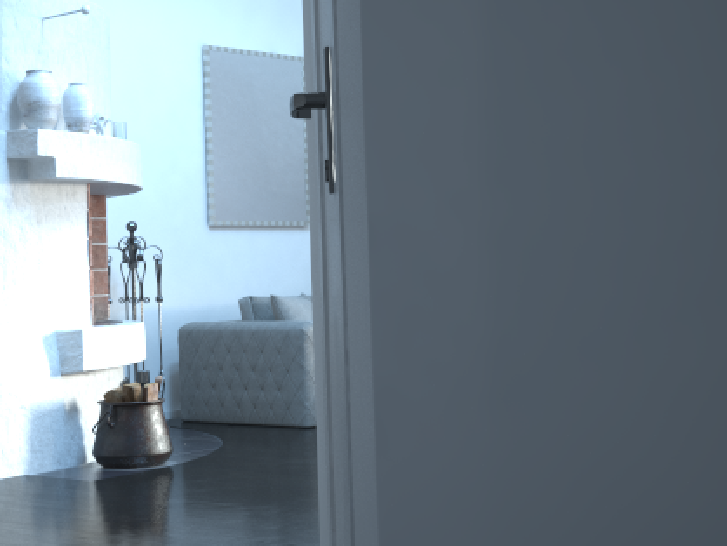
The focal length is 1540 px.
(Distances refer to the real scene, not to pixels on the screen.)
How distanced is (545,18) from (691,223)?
9.6 inches

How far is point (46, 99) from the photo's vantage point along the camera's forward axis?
280 inches

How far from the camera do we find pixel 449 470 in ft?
4.99

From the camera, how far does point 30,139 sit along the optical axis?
7.07 m

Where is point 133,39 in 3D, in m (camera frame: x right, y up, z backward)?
(-1.45, 1.47, -9.61)

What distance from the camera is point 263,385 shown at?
29.7 feet

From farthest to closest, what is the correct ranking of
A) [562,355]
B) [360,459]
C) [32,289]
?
[32,289] > [360,459] > [562,355]

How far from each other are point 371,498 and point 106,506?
4.47 m

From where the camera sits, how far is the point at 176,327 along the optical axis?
32.3 feet

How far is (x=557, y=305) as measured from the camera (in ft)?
4.71

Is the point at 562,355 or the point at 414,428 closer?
the point at 562,355

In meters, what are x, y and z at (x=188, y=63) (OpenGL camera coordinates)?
(-1.14, 1.36, -9.98)

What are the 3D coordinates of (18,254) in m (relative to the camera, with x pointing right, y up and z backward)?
(-1.62, 0.09, -7.18)

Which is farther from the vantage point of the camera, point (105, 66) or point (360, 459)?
point (105, 66)

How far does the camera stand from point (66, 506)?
19.7ft

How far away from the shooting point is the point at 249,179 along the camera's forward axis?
10.3 metres

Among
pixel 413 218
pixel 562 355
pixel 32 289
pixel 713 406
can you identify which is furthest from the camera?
pixel 32 289

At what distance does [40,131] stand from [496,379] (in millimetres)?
5868

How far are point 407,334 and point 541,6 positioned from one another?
1.16 ft

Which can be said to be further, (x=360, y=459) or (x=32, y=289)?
(x=32, y=289)

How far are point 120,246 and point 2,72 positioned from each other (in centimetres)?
245

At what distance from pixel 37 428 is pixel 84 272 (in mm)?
838

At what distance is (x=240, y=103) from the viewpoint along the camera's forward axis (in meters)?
10.3
